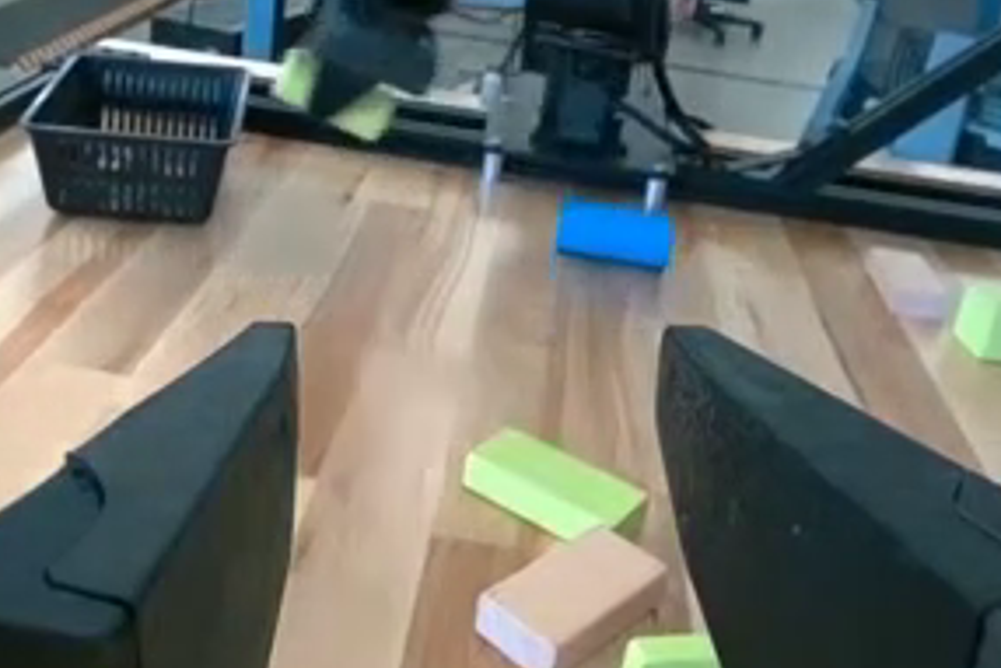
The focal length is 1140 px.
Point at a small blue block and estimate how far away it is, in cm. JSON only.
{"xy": [610, 232], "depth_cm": 63.9}
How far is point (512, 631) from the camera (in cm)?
34.5
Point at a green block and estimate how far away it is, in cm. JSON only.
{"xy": [533, 477], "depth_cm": 41.9}
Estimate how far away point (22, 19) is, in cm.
375.7
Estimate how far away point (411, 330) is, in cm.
53.9
